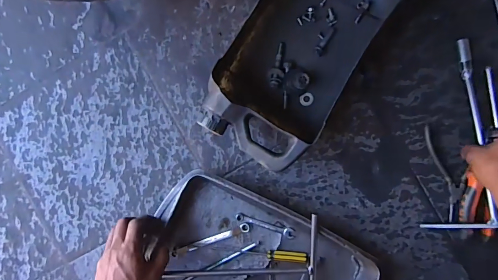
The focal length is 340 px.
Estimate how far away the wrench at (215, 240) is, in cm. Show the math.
Edge pixels: (172, 255), (249, 226)
Real size across the view: about 14.0 cm
Size in the image = sqrt((249 - 172)^2 + (255 - 226)^2) = 82 px
Depth = focal length * real size / size in the image = 340 * 14.0 / 82 = 58.0 cm
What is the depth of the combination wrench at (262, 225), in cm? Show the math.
Edge pixels: (236, 215), (294, 234)
Real size across the view: about 10.3 cm
Size in the image = sqrt((294 - 236)^2 + (234 - 215)^2) = 61 px
Depth = focal length * real size / size in the image = 340 * 10.3 / 61 = 57.4 cm
